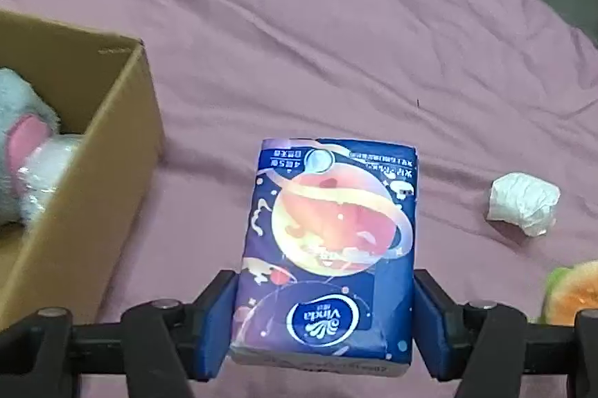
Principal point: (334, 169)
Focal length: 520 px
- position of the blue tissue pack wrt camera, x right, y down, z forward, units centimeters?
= 0.1, 2.6, 13.4
